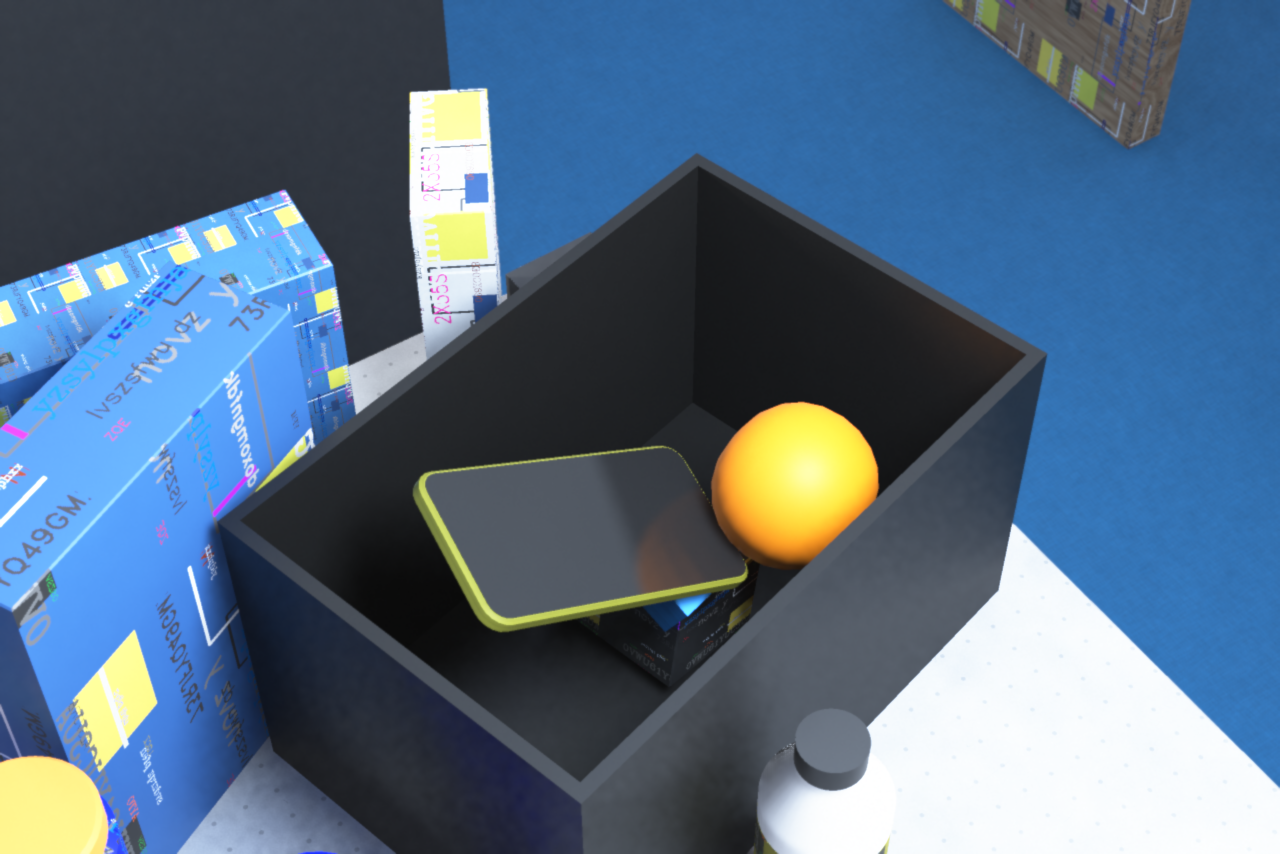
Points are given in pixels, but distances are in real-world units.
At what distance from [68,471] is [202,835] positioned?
0.745 ft

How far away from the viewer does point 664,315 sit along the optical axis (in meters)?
1.044

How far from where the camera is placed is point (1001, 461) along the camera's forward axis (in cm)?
93.8

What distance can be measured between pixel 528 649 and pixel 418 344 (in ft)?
0.714

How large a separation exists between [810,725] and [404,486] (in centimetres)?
22.2

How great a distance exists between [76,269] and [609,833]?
0.367m

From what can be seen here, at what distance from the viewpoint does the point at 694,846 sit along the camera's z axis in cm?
88.2

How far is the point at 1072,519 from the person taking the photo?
7.455ft

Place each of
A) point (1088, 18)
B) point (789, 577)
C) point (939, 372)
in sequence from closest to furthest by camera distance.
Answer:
1. point (939, 372)
2. point (789, 577)
3. point (1088, 18)

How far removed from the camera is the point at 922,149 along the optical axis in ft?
8.775

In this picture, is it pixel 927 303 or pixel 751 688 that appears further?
pixel 927 303

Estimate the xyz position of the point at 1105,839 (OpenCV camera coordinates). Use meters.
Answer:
(0.210, 0.186, 0.945)

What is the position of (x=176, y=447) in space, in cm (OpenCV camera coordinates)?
(-18.0, 0.8, 81.3)

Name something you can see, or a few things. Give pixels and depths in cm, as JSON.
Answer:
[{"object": "bottle", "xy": [825, 792], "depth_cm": 82.8}]

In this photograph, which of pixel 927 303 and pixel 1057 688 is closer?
pixel 927 303

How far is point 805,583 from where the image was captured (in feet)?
2.719

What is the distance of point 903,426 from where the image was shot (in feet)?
3.289

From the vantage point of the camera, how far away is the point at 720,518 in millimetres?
929
